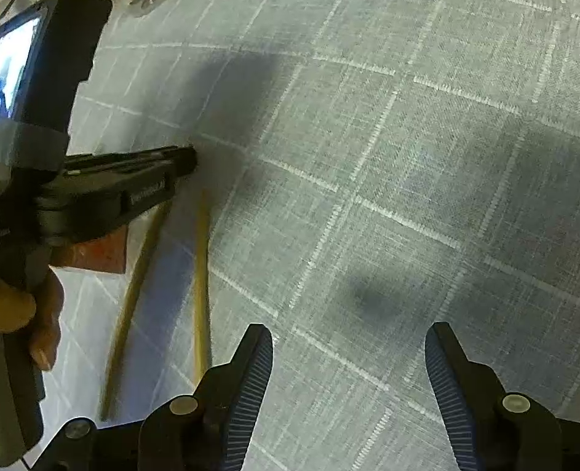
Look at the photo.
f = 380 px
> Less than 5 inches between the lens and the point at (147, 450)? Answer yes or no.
Yes
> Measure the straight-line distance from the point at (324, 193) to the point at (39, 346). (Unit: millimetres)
167 millimetres
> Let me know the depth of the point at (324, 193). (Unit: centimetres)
19.6 centimetres
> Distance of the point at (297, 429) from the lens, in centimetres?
17.9 centimetres
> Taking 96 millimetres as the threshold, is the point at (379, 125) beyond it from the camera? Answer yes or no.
Yes
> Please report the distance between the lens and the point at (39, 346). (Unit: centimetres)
15.1 centimetres
